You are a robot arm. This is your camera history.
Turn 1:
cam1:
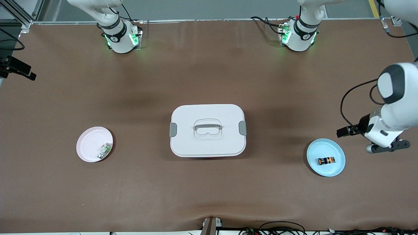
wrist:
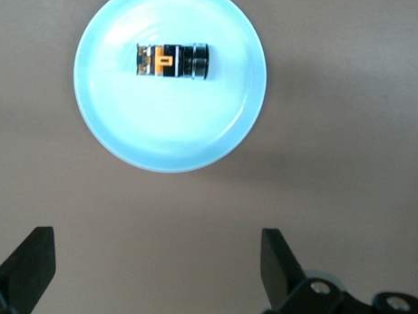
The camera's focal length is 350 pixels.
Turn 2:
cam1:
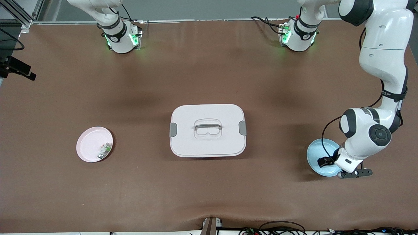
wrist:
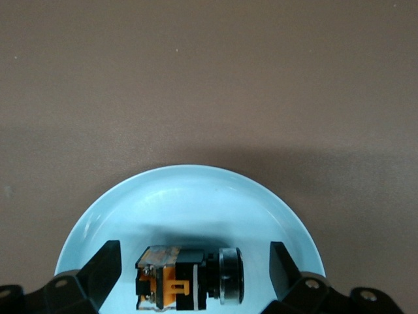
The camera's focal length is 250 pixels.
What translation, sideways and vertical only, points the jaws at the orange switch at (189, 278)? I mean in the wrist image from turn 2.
0.3 cm left; 0.9 cm down
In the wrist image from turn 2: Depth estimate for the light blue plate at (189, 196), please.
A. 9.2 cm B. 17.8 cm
B. 17.8 cm
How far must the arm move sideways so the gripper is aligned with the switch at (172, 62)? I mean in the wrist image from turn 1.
0.4 cm right
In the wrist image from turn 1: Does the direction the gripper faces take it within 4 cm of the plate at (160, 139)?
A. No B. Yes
B. Yes
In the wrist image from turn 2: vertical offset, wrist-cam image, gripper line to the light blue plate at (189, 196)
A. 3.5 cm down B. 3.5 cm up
B. 3.5 cm up
